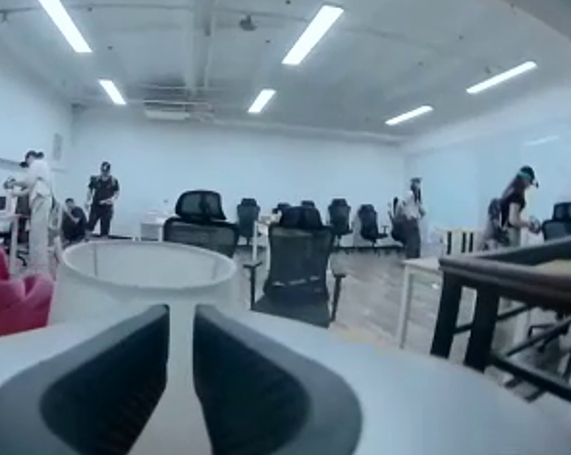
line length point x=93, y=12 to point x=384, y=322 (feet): 16
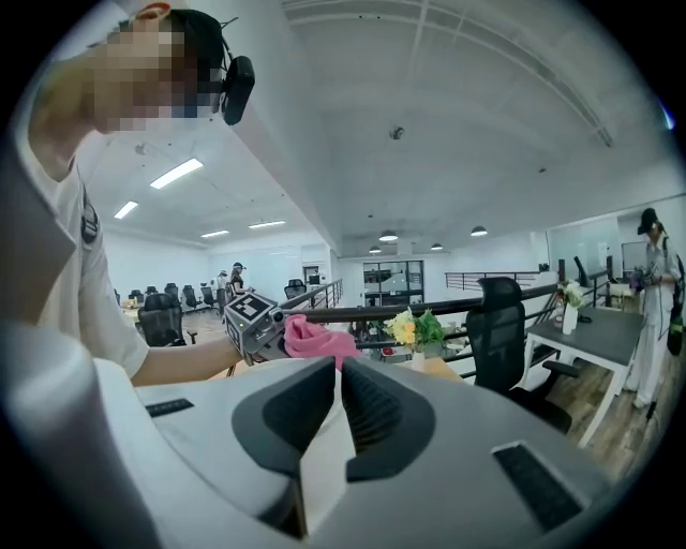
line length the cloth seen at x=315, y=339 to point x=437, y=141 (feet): 11
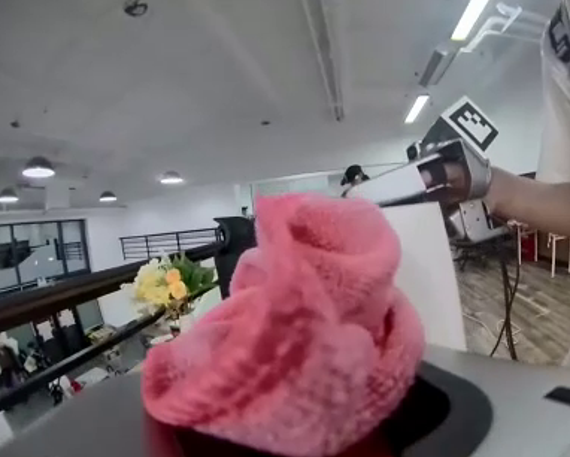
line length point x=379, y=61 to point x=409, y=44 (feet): 2
